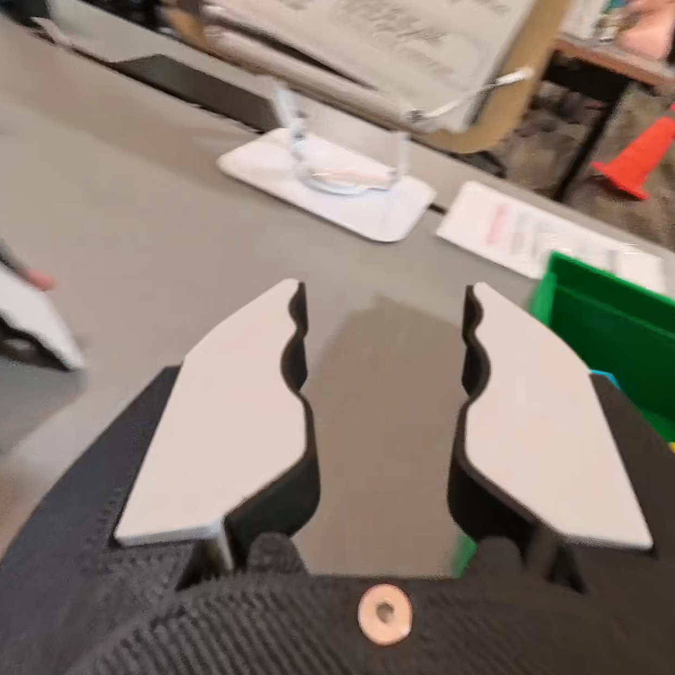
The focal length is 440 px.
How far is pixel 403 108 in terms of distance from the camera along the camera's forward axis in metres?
0.346

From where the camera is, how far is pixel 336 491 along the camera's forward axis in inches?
10.98

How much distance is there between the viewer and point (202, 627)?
53mm

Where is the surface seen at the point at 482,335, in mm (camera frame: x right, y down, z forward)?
(35, -1, 101)

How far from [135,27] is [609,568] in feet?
3.103

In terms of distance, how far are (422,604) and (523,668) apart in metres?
0.012

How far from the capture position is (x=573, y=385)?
0.085 meters

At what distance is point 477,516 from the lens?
7.4 centimetres

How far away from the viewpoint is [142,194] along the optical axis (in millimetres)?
442

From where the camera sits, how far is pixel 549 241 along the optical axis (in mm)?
531

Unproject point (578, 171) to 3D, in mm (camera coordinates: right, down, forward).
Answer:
(1077, -737, 1782)

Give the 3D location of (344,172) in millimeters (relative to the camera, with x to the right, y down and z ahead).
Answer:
(14, -203, 526)

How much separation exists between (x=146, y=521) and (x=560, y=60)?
6.144 feet

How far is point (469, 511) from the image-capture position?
75 millimetres

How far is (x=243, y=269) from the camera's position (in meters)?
0.397
